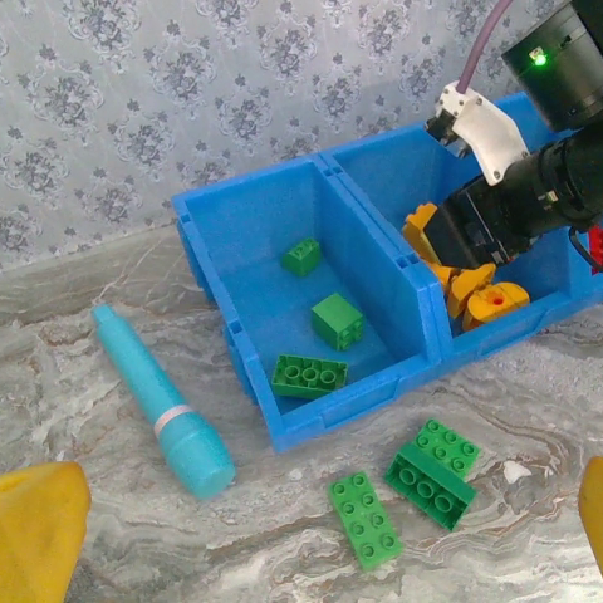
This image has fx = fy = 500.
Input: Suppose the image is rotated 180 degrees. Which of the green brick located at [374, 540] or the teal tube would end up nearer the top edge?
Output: the green brick
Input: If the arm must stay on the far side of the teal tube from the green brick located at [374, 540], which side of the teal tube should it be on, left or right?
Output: left
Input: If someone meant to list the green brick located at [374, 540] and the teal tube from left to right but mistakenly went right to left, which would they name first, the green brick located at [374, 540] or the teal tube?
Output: the green brick
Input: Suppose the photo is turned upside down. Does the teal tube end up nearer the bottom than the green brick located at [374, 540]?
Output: yes
